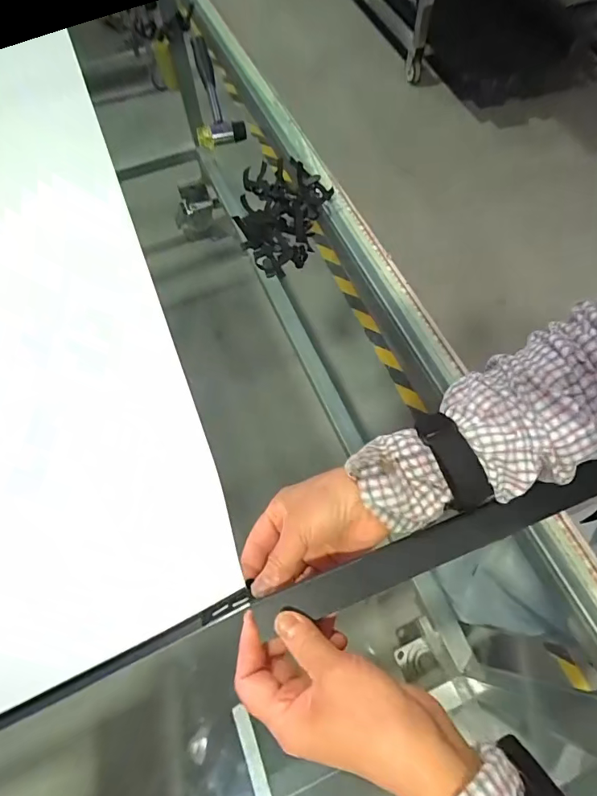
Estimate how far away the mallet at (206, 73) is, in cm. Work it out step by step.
Edges: (201, 36), (209, 148)
Real size ≈ 16.3 cm
Apparent size = √((209 − 201)² + (148 − 36)²) = 112 px
Focal length ≈ 460 px
Depth = focal length × real size ÷ apparent size = 460 × 16.3 ÷ 112 = 66.9 cm
